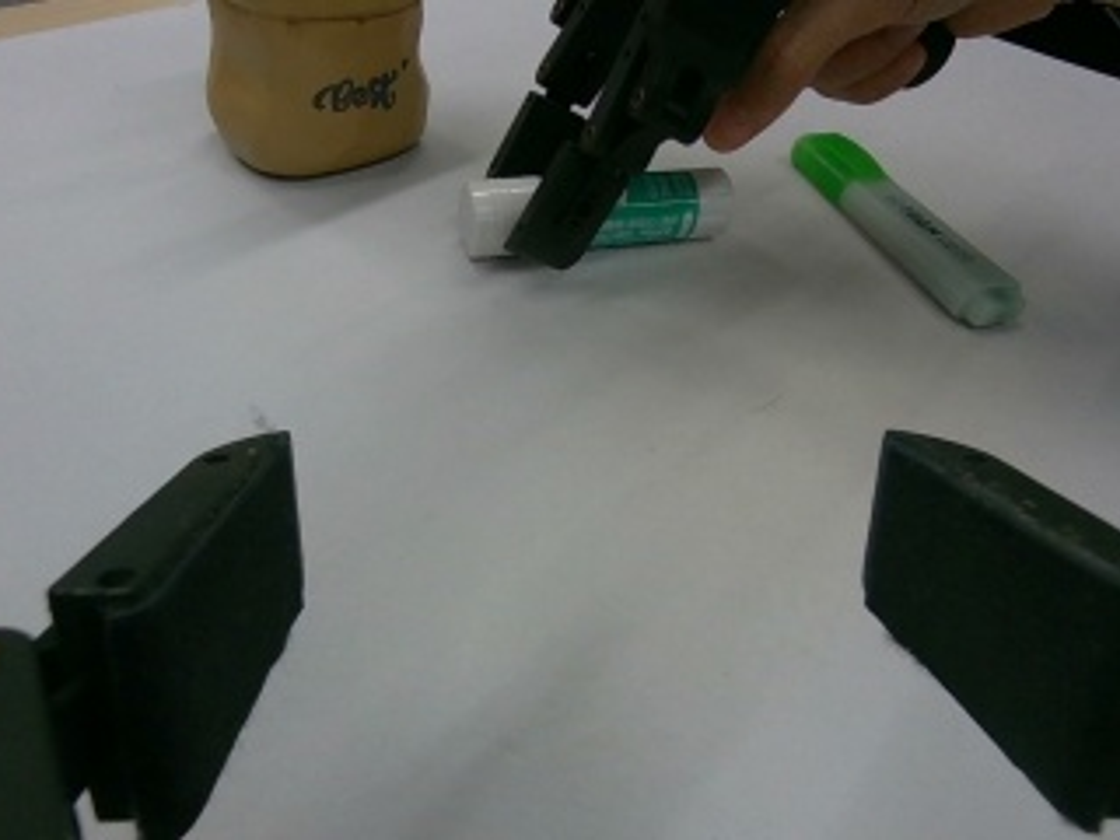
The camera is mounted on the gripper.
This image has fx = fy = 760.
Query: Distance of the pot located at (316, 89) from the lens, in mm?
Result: 265 mm.
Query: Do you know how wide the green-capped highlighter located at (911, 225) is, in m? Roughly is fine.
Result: 0.02 m.
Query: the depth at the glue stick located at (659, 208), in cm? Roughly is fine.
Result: 27 cm.
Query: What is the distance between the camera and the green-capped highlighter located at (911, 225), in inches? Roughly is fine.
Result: 11 in.
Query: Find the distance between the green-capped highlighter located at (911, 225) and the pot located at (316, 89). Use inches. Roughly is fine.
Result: 9 in.
